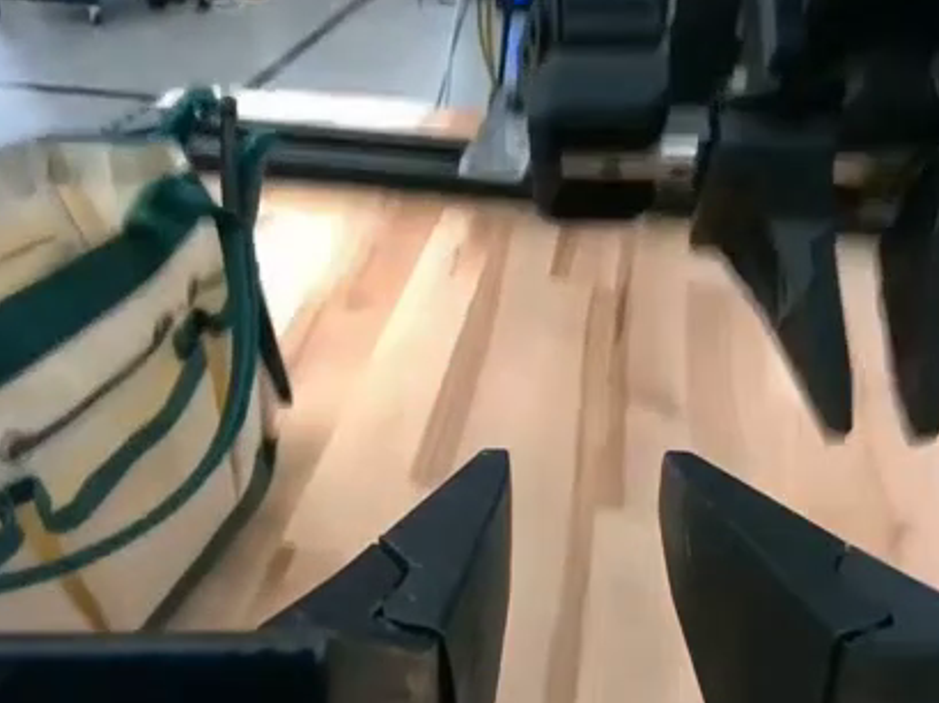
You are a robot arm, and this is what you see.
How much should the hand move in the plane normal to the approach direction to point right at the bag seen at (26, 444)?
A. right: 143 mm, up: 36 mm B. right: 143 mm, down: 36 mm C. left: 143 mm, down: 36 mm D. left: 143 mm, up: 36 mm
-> C
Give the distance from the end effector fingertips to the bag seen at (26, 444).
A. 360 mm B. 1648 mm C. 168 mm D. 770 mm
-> C
